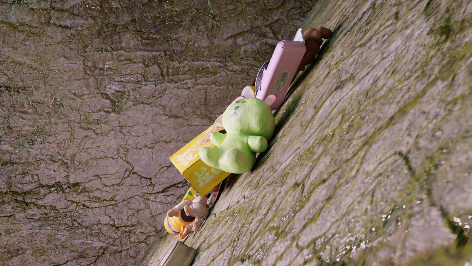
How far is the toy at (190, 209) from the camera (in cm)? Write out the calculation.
Edges: (169, 216), (206, 196)
Actual size parallel to the image plane ≈ 10.6 cm
Size in the image = √((206 - 169)² + (216 - 196)²) = 42 px
Focal length ≈ 340 px
Distance from the camera = focal length × actual size / size in the image = 340 × 10.6 / 42 = 85.8 cm
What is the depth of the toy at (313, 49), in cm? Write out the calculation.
Edges: (328, 28), (298, 70)
Actual size parallel to the image plane ≈ 13.1 cm
Size in the image = √((328 - 298)² + (70 - 28)²) = 52 px
Distance from the camera = focal length × actual size / size in the image = 340 × 13.1 / 52 = 85.7 cm
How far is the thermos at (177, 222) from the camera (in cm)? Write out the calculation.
Edges: (183, 209), (170, 233)
Actual size parallel to the image plane ≈ 8.1 cm
Size in the image = √((183 - 170)² + (233 - 209)²) = 27 px
Distance from the camera = focal length × actual size / size in the image = 340 × 8.1 / 27 = 102.0 cm
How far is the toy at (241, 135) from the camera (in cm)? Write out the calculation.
Edges: (263, 100), (219, 169)
Actual size parallel to the image plane ≈ 17.1 cm
Size in the image = √((263 - 219)² + (169 - 100)²) = 82 px
Distance from the camera = focal length × actual size / size in the image = 340 × 17.1 / 82 = 70.9 cm
